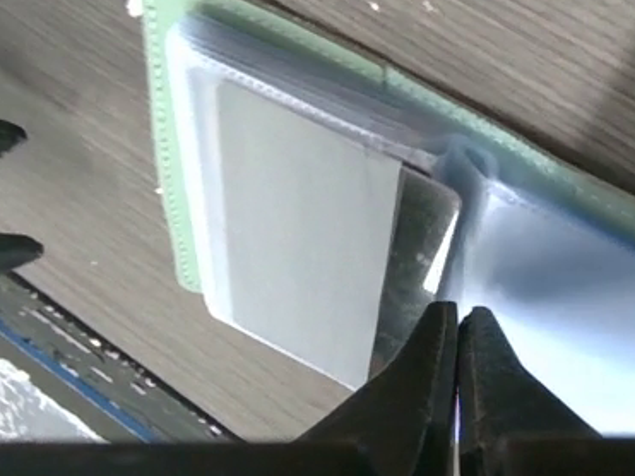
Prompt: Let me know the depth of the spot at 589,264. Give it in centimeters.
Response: Around 13.2 cm.

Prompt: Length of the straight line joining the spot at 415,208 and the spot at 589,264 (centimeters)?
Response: Around 3.5 cm, point to point.

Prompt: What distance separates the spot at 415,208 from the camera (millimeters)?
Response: Roughly 143 mm from the viewpoint.

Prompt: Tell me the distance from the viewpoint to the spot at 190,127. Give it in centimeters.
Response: I'd say 17.2 cm.

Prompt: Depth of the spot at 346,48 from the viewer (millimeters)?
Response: Around 144 mm.

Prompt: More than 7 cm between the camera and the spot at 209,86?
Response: Yes.

